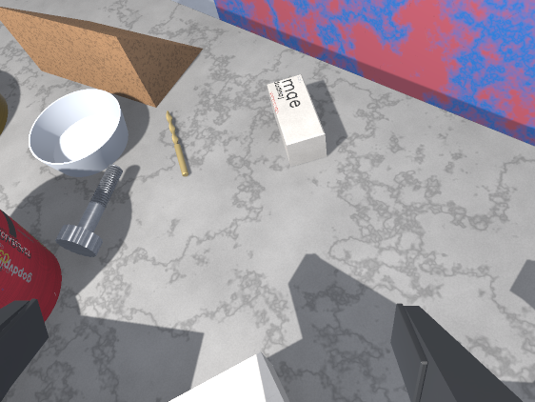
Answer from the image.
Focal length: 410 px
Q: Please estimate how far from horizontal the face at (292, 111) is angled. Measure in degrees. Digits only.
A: 0
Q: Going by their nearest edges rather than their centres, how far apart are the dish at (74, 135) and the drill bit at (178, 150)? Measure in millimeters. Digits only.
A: 29
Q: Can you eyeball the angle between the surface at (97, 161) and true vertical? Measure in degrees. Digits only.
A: 13
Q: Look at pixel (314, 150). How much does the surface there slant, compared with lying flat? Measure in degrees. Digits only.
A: 90
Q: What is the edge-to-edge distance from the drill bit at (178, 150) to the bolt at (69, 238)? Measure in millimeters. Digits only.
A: 36
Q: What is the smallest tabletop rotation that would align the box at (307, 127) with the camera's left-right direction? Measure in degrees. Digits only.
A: 77
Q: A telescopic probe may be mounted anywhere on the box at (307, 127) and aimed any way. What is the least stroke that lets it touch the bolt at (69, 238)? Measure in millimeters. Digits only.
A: 105
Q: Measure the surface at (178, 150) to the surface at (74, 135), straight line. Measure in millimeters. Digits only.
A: 88
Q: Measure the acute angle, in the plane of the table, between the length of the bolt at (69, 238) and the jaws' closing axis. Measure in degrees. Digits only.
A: 77
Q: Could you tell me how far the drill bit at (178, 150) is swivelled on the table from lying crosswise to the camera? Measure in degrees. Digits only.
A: 72
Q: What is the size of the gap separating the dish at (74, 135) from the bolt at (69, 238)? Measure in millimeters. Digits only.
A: 11
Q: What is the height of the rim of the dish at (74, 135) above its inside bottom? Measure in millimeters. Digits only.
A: 19
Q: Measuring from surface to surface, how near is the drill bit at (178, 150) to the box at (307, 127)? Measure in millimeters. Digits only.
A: 65
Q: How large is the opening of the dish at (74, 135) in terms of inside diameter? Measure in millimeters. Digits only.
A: 64
